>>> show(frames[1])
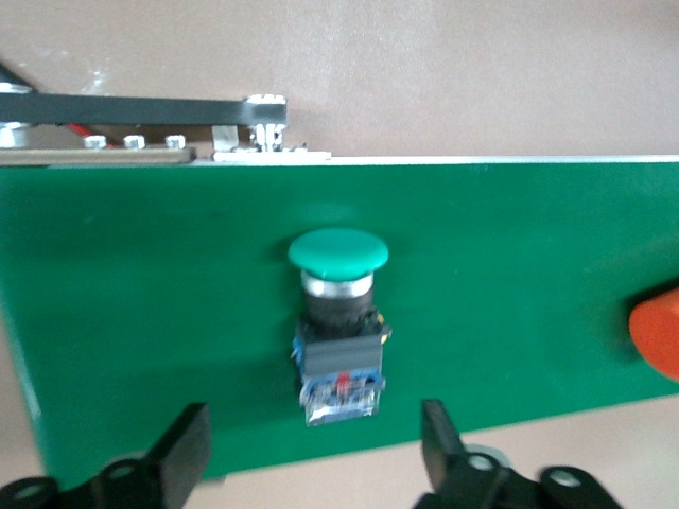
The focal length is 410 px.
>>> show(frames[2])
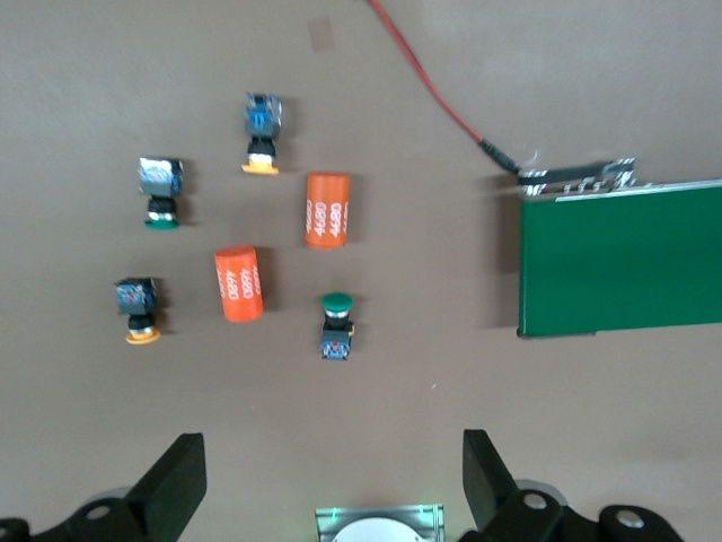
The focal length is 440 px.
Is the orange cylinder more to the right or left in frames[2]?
left

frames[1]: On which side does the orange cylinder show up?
right

